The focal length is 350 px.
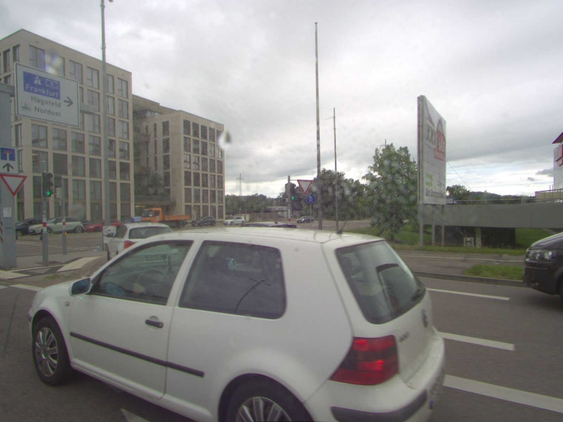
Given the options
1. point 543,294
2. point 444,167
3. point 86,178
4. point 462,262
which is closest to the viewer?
point 543,294

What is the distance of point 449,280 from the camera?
865cm

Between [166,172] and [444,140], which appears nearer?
[444,140]

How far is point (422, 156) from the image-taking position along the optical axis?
14085 mm

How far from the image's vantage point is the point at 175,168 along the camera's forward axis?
7441 centimetres

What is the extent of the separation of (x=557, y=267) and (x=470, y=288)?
2278 mm

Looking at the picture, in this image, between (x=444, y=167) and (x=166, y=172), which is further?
(x=166, y=172)

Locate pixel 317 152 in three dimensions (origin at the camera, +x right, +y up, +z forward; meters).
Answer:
(1.93, 3.02, 18.51)

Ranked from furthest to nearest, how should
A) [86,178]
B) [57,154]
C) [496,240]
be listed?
[86,178] > [57,154] > [496,240]

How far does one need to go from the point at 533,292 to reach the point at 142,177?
269 ft

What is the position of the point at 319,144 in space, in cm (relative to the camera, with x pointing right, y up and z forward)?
(205, 343, 1858)

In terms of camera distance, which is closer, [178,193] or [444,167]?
[444,167]

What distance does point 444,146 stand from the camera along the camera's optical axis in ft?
57.4

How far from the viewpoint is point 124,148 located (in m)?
61.6

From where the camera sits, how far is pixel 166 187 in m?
75.8

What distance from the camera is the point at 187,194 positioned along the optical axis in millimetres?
74844

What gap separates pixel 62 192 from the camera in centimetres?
1630

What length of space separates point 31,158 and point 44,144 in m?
3.16

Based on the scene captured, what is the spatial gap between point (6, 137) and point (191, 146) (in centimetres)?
3251

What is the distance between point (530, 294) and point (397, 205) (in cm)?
2330

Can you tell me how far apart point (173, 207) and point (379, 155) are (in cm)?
5394

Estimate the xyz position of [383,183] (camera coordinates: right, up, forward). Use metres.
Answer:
(8.74, 2.24, 29.50)

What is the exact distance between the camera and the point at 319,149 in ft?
61.1
